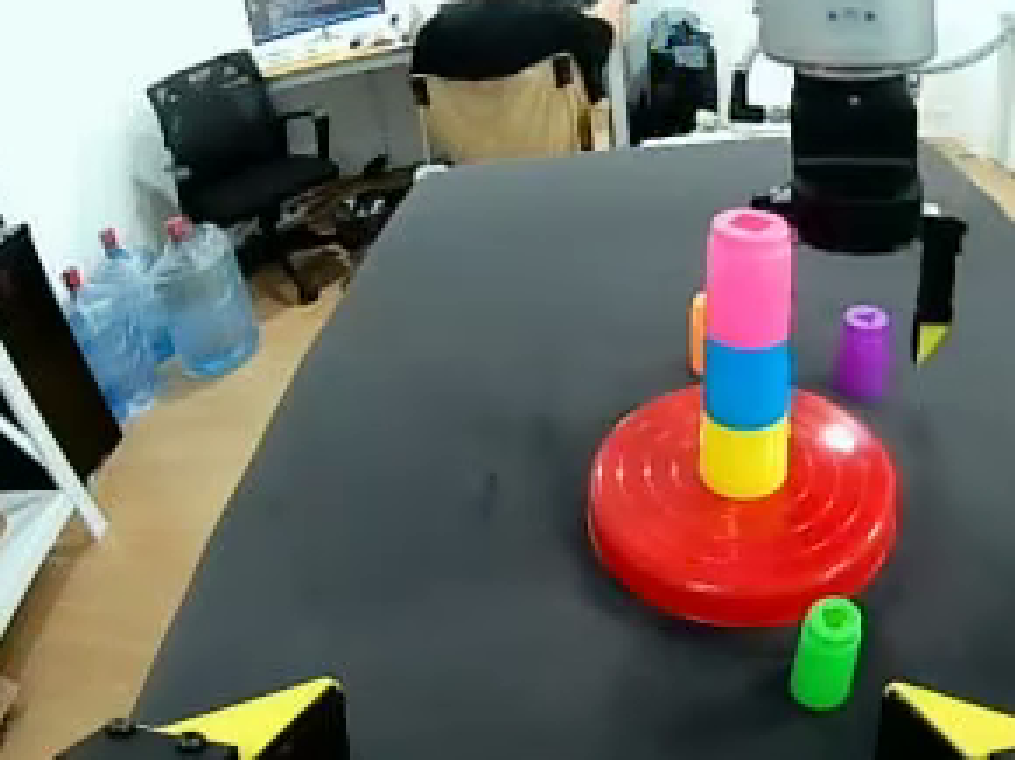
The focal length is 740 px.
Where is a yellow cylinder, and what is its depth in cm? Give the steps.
Pixel: (740, 464)
Edge pixels: (701, 455), (785, 462)
Apparent size = √((785 - 701)² + (462 - 455)²) = 84 px
Actual size ≈ 4.3 cm
Depth = focal length × actual size / apparent size = 740 × 4.3 / 84 = 37.9 cm
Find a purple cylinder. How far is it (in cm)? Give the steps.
Pixel: (866, 330)
Edge pixels: (862, 306), (862, 401)
Apparent size = 401 - 306 = 95 px
Actual size ≈ 6.3 cm
Depth = focal length × actual size / apparent size = 740 × 6.3 / 95 = 49.1 cm
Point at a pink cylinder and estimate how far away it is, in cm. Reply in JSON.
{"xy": [750, 243], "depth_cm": 30.1}
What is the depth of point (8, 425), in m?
1.268
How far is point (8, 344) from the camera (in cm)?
138.8
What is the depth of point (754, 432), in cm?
35.6
